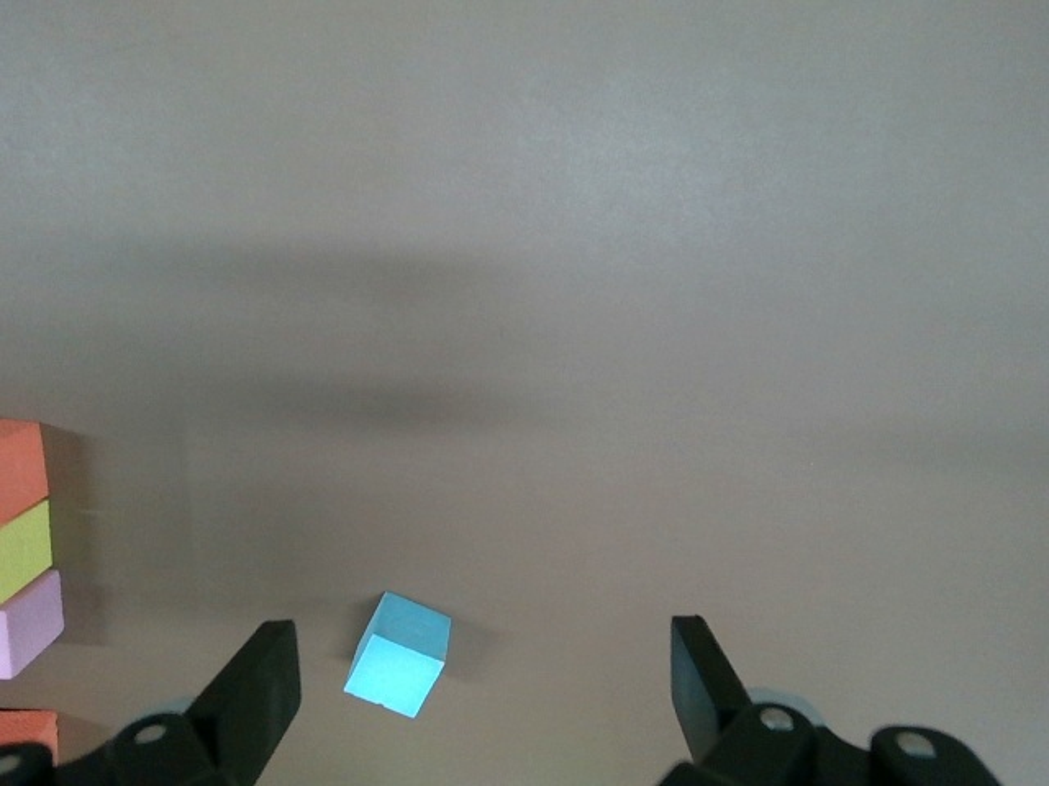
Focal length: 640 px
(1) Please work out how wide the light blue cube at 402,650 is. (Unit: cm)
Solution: approx. 6.3 cm
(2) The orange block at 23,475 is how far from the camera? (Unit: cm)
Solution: approx. 47.4 cm
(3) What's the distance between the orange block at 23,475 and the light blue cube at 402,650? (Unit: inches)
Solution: approx. 12.4 in
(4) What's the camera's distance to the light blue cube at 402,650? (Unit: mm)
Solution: approx. 482 mm
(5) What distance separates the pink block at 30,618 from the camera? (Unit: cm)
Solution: approx. 49.2 cm
